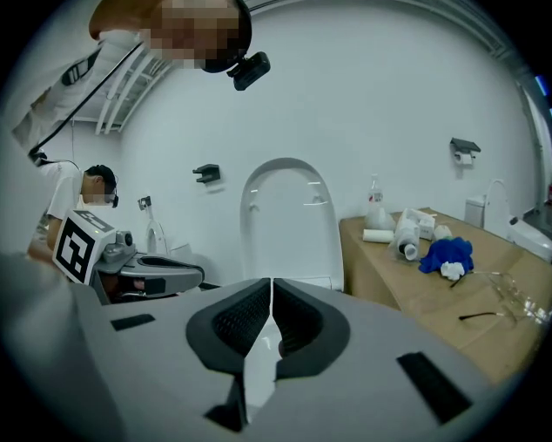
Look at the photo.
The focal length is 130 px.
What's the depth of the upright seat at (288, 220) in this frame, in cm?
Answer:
~51 cm
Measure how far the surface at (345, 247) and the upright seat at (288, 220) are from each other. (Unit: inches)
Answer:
~10 in
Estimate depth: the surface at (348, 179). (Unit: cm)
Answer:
~62 cm
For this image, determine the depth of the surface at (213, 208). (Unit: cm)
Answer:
~91 cm
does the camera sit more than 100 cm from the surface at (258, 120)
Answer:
nope
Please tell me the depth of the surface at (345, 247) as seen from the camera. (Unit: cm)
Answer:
~51 cm
